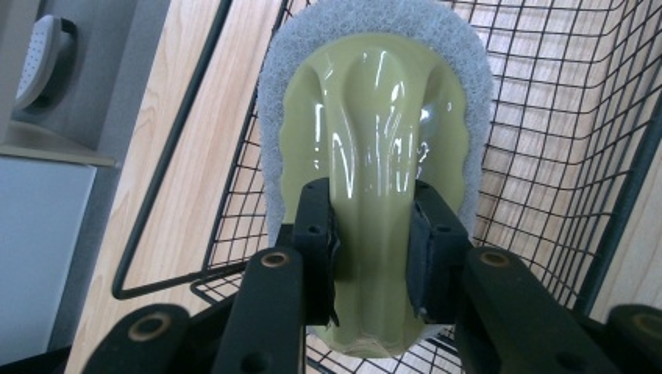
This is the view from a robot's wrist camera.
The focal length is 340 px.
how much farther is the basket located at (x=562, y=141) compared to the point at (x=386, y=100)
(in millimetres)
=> Approx. 85 millimetres.
